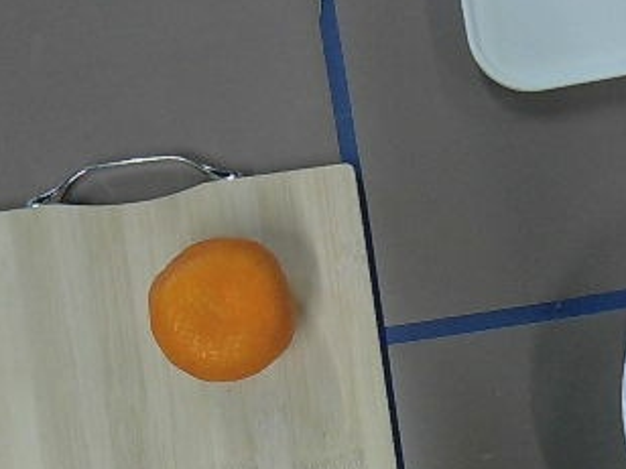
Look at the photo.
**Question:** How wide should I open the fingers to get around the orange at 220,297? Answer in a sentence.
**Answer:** I'd put it at 7.0cm.

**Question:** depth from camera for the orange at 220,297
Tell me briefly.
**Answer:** Looks like 44.7cm.

